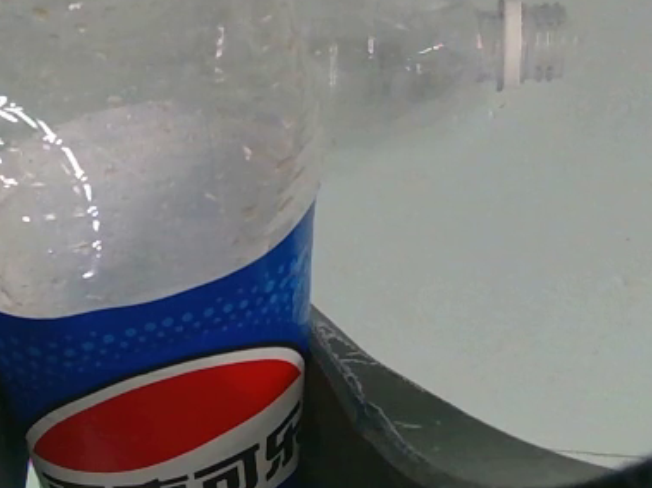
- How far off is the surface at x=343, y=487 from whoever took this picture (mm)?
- About 91 millimetres
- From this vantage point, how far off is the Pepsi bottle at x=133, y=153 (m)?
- About 0.084 metres
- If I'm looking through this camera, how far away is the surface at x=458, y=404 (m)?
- About 0.299 metres
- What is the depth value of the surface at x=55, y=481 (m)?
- About 0.108 metres
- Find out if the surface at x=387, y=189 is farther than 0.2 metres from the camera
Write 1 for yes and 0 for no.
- 1
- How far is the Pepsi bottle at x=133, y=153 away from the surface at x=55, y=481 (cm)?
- About 5.6 centimetres
